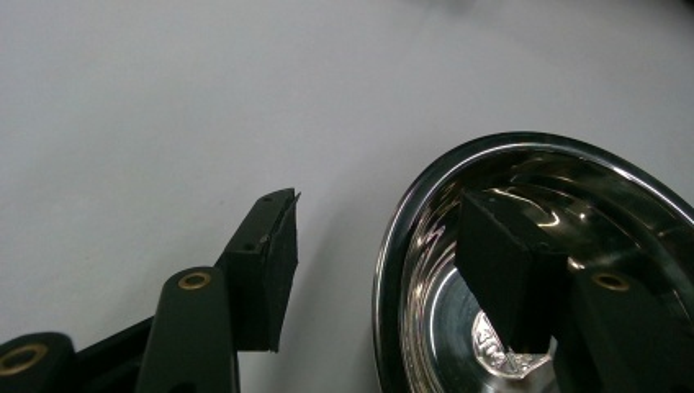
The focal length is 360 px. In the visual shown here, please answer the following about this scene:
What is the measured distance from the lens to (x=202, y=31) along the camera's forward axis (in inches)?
7.29

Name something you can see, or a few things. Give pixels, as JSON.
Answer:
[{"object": "bowl", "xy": [575, 174]}]

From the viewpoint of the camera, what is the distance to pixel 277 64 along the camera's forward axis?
0.608 feet

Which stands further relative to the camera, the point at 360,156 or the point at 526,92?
the point at 526,92

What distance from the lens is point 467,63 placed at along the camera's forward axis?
212 mm

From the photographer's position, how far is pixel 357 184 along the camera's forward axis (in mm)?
165

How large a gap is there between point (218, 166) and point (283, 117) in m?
0.040

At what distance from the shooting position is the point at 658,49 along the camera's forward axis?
0.254m

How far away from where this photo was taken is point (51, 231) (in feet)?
0.435

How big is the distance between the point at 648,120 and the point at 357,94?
0.188 meters

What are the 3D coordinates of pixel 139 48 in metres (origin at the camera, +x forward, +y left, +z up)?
(0.174, 0.102, 0.073)

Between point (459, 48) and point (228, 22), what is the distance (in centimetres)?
13.5

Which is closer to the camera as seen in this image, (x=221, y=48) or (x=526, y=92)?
(x=221, y=48)

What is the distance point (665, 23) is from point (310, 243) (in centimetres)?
32.2

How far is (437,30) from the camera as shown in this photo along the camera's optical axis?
0.720 feet

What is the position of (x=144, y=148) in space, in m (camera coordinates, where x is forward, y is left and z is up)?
(0.153, 0.088, 0.021)

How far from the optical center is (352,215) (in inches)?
6.22
